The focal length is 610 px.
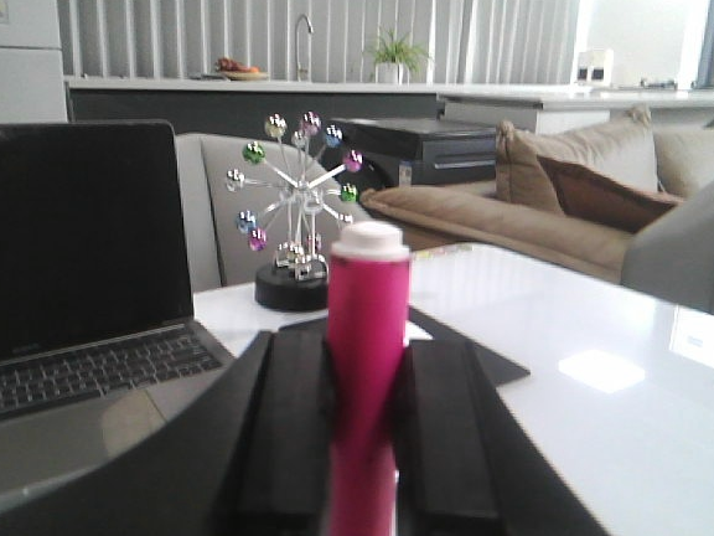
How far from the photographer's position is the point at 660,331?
660 millimetres

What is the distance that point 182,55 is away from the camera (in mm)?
3527

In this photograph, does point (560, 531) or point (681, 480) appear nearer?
point (560, 531)

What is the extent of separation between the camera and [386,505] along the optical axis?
116 millimetres

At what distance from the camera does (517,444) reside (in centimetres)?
8.6

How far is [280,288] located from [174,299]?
0.115m

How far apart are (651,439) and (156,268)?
1.511 feet

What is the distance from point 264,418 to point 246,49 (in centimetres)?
387.3

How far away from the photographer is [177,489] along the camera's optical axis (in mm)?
69

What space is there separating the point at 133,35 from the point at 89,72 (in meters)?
0.316

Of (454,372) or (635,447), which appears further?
(635,447)

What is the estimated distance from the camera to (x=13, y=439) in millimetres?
429

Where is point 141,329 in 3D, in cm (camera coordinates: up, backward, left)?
(-5.9, -60.0, 20.9)

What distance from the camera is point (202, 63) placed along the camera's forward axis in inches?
141.23

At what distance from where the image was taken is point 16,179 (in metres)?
0.527

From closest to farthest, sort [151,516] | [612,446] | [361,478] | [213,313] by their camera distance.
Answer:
[151,516]
[361,478]
[612,446]
[213,313]

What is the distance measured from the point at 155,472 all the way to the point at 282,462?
0.055 feet

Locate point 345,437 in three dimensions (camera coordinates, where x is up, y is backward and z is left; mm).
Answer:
(-31, -112, 2)

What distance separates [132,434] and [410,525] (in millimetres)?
404

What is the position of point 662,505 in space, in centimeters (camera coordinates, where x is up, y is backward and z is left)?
(-15.2, -39.7, -19.6)

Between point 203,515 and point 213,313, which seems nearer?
point 203,515

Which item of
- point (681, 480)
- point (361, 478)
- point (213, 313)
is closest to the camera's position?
point (361, 478)

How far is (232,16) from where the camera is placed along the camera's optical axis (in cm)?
357.9
